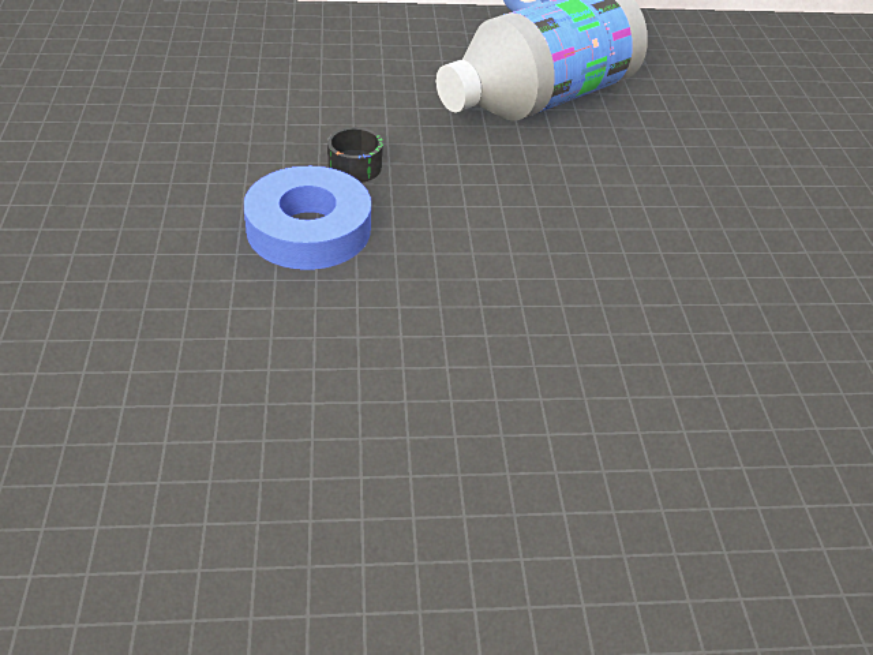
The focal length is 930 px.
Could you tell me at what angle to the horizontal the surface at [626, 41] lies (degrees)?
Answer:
68
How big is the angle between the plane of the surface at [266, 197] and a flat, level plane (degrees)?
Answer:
0
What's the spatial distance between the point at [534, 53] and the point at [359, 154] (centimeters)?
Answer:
12.7
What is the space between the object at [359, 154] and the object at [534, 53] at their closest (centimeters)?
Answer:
5.5
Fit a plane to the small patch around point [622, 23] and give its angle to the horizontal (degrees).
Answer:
47
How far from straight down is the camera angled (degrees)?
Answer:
46
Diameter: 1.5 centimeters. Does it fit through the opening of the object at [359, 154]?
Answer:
yes
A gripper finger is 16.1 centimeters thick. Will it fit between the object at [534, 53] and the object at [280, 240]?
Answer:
no
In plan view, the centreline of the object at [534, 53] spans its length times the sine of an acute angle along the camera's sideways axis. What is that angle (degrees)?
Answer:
49
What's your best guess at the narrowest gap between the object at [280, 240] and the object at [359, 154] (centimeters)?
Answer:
1.5
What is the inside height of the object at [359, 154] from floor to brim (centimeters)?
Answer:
1.5
